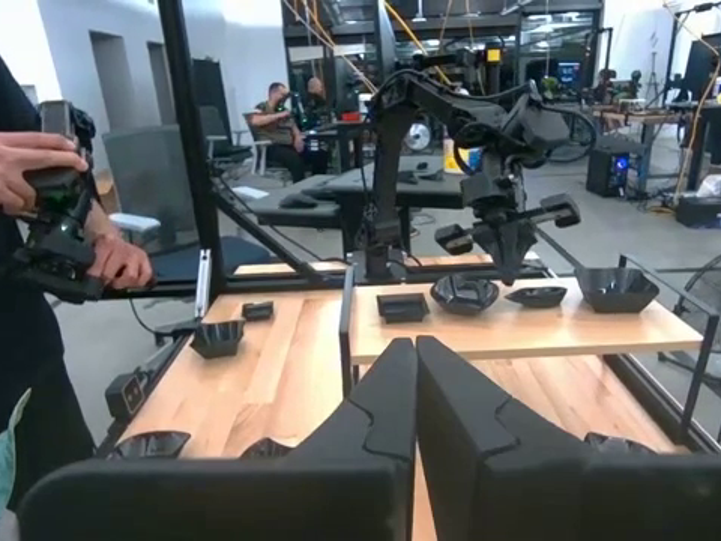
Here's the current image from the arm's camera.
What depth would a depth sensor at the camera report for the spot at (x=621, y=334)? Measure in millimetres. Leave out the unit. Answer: 537
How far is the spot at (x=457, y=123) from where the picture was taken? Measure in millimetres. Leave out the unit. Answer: 699
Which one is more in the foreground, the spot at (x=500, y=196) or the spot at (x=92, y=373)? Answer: spot at (x=500, y=196)
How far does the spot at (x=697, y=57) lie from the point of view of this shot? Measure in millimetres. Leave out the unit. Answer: 3670
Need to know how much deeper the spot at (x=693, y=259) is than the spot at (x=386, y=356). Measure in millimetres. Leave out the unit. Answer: 3092
